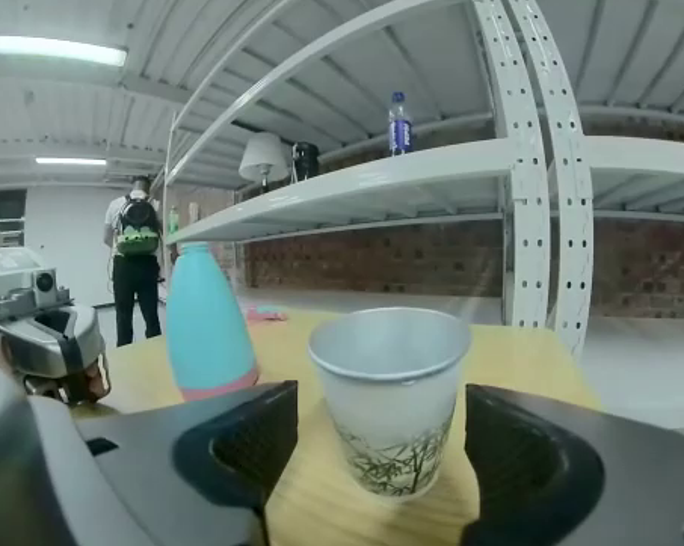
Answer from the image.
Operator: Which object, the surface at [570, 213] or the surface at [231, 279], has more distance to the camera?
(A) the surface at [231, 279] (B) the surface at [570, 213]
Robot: (A) the surface at [231, 279]
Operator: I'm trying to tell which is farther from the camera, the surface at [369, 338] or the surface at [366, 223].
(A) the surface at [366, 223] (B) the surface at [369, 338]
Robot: (A) the surface at [366, 223]
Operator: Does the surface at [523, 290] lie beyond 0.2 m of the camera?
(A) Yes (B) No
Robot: (A) Yes
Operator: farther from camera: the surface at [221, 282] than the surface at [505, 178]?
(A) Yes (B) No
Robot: (B) No
